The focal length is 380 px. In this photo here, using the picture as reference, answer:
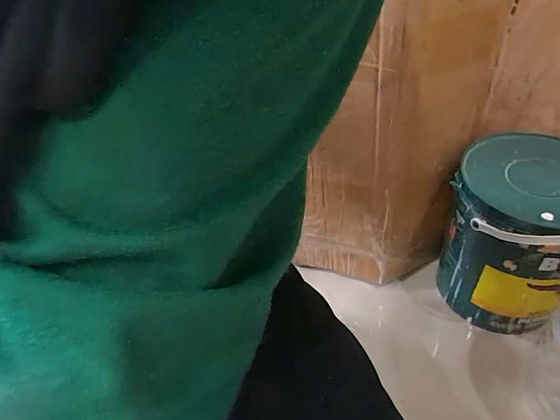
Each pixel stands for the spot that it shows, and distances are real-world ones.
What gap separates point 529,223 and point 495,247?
0.049m

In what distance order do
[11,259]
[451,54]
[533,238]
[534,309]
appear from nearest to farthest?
[11,259] < [533,238] < [451,54] < [534,309]

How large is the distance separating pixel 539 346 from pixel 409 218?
0.217 m

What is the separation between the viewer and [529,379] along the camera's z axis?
474mm

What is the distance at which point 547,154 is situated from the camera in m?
0.435

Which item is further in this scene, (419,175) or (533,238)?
(419,175)

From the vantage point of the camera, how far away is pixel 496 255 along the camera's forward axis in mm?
418

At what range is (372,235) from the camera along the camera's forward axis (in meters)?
0.506

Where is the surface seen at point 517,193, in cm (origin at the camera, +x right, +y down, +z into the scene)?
(26.4, -1.8, 40.4)

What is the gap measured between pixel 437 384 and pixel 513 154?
0.326 meters

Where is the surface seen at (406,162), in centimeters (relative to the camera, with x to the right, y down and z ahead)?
(15.1, -5.6, 44.3)

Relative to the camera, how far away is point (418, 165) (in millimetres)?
450

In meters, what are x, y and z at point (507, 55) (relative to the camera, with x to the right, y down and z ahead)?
(0.294, -0.199, 0.470)

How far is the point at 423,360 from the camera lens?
540mm

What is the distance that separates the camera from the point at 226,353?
15.1cm

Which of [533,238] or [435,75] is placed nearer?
[533,238]

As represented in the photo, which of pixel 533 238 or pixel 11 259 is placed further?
pixel 533 238

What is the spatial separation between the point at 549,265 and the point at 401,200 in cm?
17.8

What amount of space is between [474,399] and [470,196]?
0.836 ft

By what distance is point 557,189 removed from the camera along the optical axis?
0.409 metres

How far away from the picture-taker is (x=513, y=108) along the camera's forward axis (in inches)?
19.69

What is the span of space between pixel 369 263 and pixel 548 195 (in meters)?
0.238

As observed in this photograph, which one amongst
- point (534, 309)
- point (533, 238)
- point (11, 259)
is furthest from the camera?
point (534, 309)
